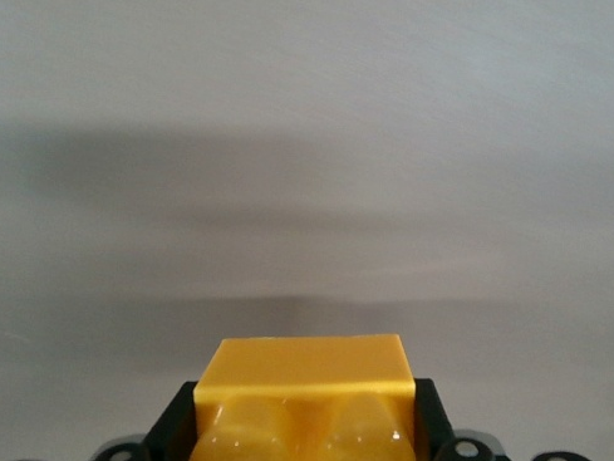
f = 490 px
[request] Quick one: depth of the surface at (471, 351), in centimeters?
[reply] 24.3 cm
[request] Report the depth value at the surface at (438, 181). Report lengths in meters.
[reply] 0.220 m
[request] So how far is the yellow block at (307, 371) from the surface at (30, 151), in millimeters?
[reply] 153 mm
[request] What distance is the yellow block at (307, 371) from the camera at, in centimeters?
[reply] 15.0 cm
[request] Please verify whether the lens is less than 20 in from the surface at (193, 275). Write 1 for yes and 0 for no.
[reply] 1
